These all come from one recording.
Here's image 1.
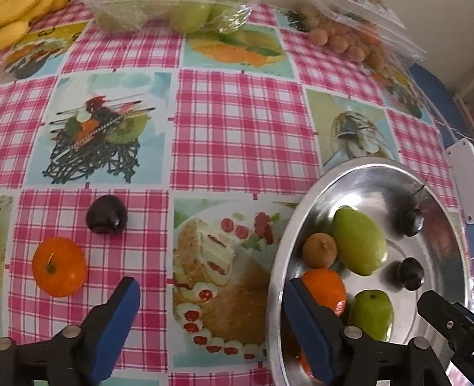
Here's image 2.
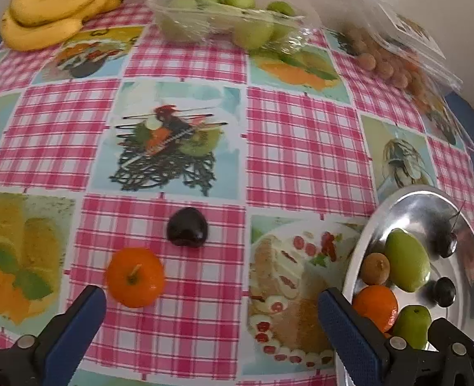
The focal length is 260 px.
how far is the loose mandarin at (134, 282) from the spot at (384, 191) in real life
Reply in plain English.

approx 22.1 centimetres

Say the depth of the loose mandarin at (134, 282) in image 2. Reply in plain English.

Depth: 12.4 centimetres.

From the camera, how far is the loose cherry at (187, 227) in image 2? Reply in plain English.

Its depth is about 15.1 centimetres.

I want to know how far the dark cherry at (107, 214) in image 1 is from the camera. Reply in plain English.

Close to 13.6 centimetres.

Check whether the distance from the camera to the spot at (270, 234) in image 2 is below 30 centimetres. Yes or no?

yes

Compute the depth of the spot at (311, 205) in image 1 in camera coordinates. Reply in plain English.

The spot at (311, 205) in image 1 sits about 15.4 centimetres away.

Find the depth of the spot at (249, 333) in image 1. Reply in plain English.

Depth: 14.6 centimetres.

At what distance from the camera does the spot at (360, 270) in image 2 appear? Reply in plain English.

Around 16.8 centimetres.

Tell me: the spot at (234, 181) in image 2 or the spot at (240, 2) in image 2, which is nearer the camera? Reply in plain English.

The spot at (234, 181) in image 2 is closest.

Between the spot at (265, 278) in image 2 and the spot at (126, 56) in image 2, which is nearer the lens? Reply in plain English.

Going with the spot at (265, 278) in image 2.

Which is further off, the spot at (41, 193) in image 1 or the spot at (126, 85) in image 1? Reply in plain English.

The spot at (126, 85) in image 1 sits farther back.

